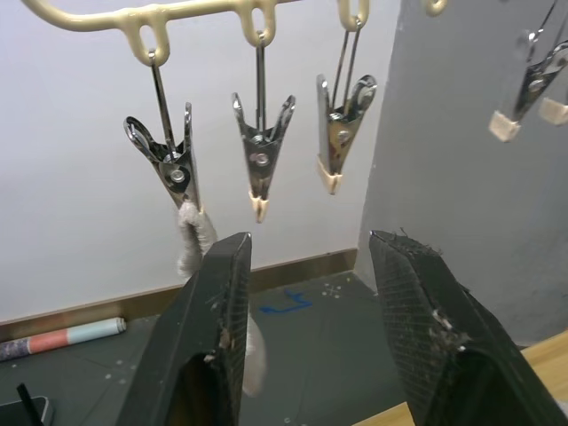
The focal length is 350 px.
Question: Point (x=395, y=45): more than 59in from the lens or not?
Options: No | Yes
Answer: No

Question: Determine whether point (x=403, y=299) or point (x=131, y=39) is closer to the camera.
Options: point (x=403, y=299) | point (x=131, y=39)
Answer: point (x=403, y=299)

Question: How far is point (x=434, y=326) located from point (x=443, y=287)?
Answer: 0.4in

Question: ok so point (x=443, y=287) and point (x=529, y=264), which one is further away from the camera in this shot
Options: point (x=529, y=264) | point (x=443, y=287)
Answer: point (x=529, y=264)

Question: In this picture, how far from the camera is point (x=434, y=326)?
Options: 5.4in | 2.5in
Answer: 2.5in

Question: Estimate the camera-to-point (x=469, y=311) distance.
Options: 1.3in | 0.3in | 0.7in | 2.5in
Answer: 2.5in

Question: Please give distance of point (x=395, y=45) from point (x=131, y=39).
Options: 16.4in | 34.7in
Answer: 34.7in

